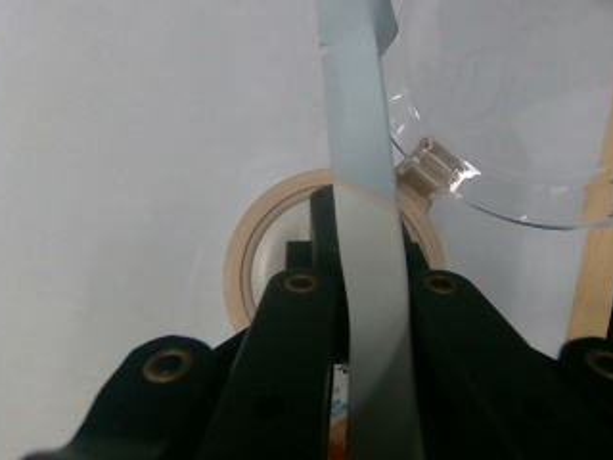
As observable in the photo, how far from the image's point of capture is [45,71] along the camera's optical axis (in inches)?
9.99

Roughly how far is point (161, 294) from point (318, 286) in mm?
183

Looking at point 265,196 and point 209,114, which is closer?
point 265,196

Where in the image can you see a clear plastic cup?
(564, 123)

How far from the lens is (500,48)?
257 millimetres

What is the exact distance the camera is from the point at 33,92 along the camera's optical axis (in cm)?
25.2

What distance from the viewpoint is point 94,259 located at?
0.24 metres

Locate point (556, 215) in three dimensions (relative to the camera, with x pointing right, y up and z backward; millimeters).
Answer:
(69, 4, -112)

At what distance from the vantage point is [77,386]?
235mm

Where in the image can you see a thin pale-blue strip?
(355,115)

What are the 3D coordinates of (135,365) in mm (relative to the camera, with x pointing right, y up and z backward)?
(-26, -20, -63)

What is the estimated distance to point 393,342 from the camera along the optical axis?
7.6cm

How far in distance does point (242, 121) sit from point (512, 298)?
0.19 m

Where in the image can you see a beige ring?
(240, 259)

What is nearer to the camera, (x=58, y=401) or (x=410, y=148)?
(x=410, y=148)

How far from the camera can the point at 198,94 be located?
0.827 feet

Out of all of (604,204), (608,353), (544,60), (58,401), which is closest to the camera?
(608,353)

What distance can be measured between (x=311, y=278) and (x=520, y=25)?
26.2 cm

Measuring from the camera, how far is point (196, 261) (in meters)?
0.24

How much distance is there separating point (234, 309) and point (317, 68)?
0.558 ft
